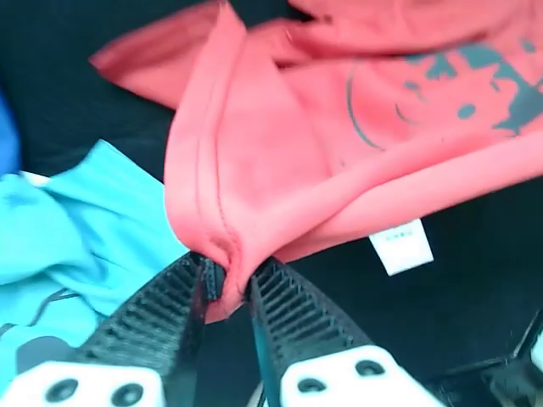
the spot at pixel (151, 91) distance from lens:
26 cm
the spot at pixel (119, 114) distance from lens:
27 cm
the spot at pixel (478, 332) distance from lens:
27 cm
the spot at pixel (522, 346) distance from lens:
27 cm
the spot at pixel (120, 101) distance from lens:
27 cm
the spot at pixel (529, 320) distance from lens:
27 cm
